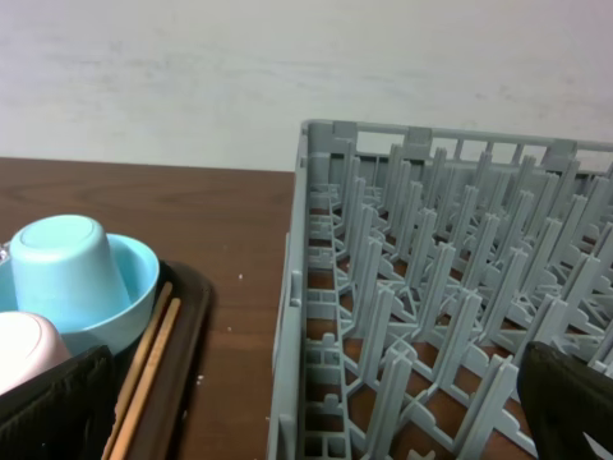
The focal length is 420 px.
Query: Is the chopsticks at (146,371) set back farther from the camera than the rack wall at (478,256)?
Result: Nope.
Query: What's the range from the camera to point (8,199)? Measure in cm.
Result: 48.7 cm.
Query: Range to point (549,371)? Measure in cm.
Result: 8.4 cm.
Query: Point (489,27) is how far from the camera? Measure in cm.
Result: 52.7 cm.
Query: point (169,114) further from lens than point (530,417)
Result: Yep.
